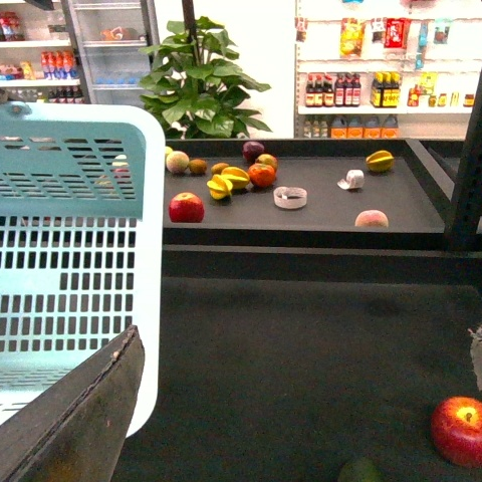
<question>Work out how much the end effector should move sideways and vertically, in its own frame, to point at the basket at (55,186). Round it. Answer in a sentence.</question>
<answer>To line the gripper up with the basket at (55,186) in its own frame, it should move 0.24m left and 0.09m down.</answer>
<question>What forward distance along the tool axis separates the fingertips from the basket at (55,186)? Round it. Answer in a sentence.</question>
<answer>Along the gripper's pointing direction, the basket lies ahead of the fingertips by 0.33m.</answer>
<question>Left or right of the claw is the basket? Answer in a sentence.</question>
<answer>Measured against the claw, the basket lies left.</answer>
